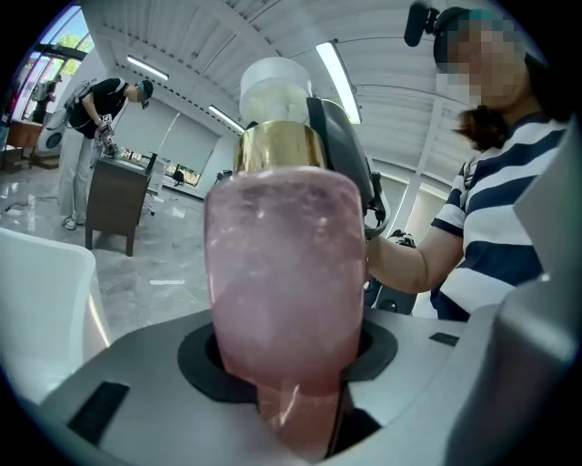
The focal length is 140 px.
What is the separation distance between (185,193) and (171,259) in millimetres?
4000

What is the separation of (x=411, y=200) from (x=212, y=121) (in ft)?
19.403

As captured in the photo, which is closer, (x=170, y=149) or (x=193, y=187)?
(x=170, y=149)

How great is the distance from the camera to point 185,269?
116.3cm

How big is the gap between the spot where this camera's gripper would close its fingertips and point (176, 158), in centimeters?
545.6

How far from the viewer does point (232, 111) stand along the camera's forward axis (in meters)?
2.629

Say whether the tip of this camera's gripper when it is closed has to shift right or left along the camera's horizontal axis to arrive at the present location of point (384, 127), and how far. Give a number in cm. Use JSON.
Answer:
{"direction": "right", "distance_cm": 146.3}

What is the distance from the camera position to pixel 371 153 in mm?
2176

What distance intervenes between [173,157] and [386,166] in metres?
5.713

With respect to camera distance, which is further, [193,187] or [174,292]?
[193,187]

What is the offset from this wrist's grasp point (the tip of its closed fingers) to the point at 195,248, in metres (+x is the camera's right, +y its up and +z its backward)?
(-1.215, -0.153, -1.490)

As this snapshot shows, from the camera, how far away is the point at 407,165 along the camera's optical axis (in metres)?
1.859

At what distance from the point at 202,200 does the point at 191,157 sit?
157.1 cm

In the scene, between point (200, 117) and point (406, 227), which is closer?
point (406, 227)

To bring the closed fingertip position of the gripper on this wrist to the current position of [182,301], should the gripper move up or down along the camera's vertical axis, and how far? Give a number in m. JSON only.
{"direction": "down", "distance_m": 0.467}

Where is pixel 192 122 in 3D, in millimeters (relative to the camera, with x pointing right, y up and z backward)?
(-3104, 3590, -3183)

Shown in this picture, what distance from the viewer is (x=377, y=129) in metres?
1.652

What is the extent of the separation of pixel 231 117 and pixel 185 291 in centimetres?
389.7

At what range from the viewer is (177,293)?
865 mm

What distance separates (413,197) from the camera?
1850 millimetres

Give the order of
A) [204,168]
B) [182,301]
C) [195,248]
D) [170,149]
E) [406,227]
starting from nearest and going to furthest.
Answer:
[182,301] → [195,248] → [406,227] → [170,149] → [204,168]

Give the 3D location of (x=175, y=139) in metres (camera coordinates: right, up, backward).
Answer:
(-3.563, 2.947, -3.091)

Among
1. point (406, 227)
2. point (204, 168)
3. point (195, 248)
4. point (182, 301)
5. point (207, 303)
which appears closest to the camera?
point (182, 301)

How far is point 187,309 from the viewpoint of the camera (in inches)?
31.27

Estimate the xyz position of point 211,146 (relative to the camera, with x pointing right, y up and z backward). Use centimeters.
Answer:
(-269.1, 302.3, -399.3)

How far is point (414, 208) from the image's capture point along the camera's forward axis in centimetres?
182.4

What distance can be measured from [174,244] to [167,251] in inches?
8.22
